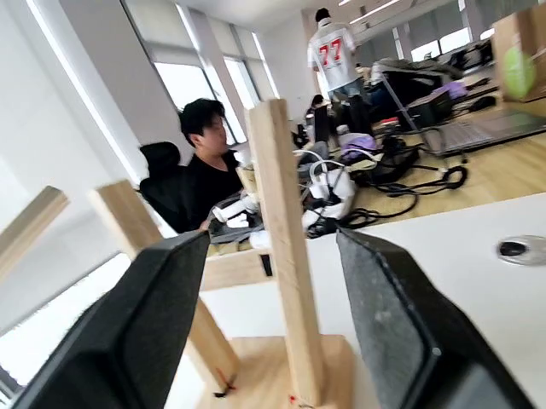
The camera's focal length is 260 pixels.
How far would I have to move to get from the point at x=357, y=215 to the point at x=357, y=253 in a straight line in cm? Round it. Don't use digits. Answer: forty-five centimetres
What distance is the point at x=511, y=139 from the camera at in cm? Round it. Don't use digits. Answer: fifty-eight centimetres
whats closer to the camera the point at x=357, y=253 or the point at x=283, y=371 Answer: the point at x=357, y=253
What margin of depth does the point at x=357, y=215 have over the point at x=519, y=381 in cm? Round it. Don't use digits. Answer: thirty-three centimetres
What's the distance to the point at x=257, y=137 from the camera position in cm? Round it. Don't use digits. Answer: sixteen centimetres
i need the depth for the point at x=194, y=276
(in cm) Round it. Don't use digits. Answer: nine centimetres
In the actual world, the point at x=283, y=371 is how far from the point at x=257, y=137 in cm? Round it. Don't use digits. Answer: twenty centimetres
